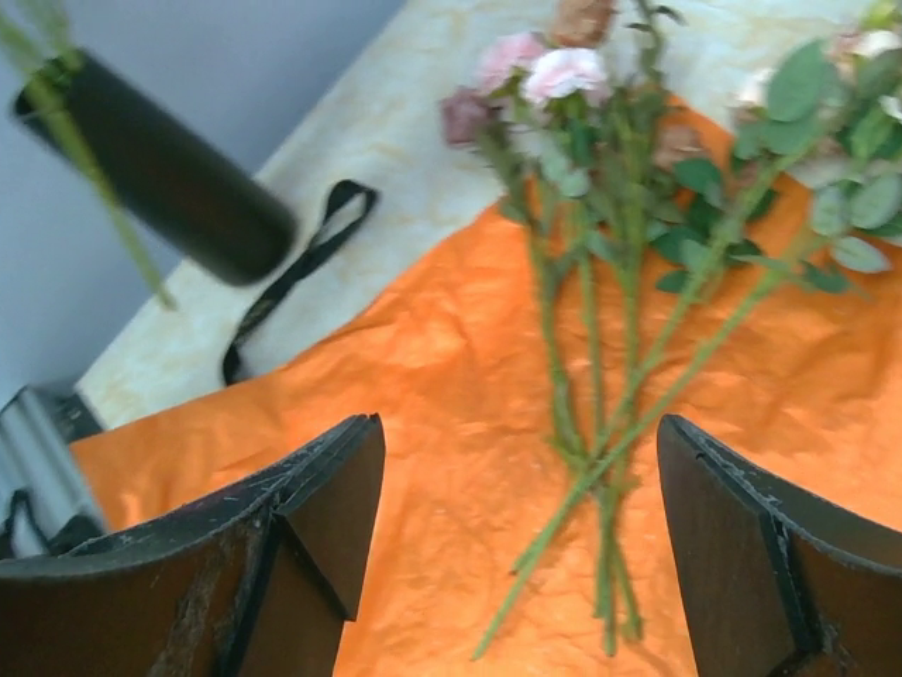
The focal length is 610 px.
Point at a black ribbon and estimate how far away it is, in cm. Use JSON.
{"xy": [326, 240], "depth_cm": 57.5}
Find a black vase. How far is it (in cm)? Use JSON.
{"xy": [181, 186], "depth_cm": 49.0}
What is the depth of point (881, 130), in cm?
36.9
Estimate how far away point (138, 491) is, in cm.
43.4
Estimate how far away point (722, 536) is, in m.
0.100
